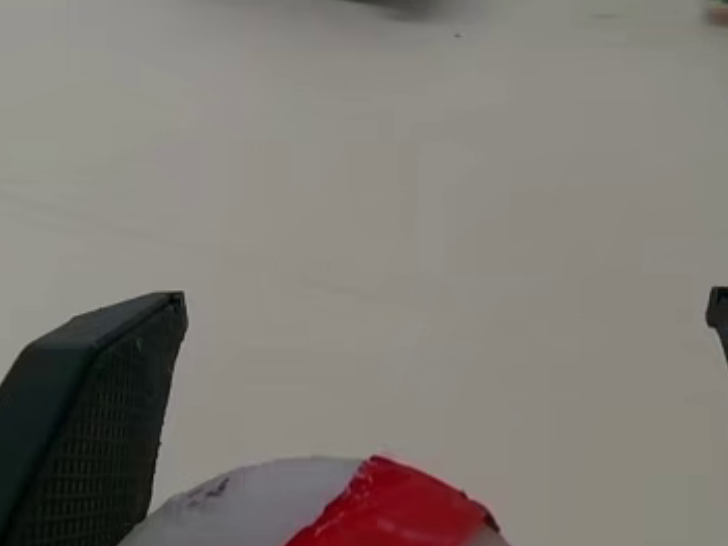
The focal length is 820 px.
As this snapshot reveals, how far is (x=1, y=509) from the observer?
0.06 metres

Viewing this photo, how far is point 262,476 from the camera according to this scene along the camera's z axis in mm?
71

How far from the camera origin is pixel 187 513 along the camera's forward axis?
0.224 feet

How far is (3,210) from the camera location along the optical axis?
398 millimetres

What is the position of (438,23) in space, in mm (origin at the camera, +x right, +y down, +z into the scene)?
(49, -164, 532)

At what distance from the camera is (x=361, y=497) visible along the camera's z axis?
6.8 cm

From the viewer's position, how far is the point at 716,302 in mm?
105

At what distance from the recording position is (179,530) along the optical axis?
6.7cm

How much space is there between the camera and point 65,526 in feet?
0.22

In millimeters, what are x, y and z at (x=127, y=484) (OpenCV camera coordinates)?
(-24, 21, 82)

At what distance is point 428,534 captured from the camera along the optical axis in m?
0.07
